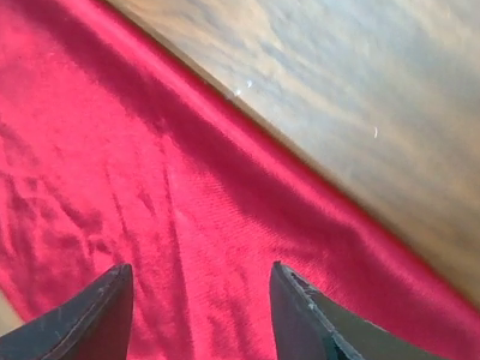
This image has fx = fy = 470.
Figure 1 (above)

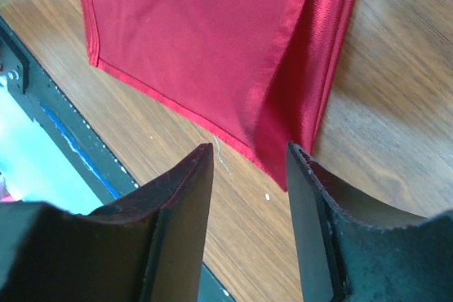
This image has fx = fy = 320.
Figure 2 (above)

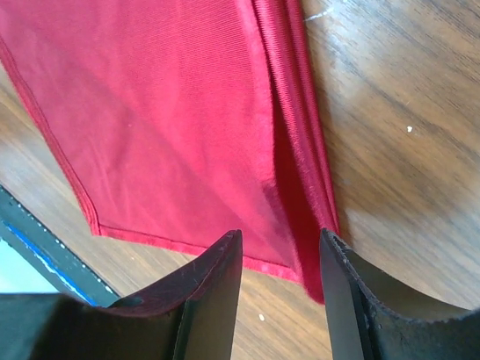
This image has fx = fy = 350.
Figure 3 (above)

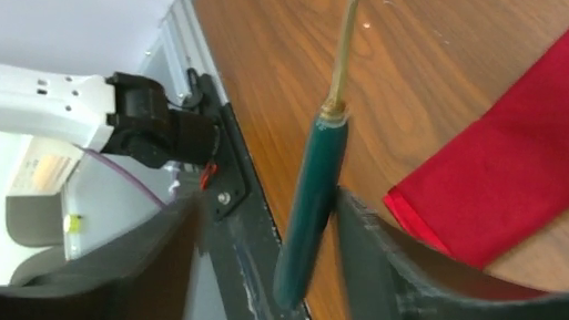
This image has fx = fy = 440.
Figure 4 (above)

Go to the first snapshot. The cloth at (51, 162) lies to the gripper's left.
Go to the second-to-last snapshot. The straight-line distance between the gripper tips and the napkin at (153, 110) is 4.1 in.
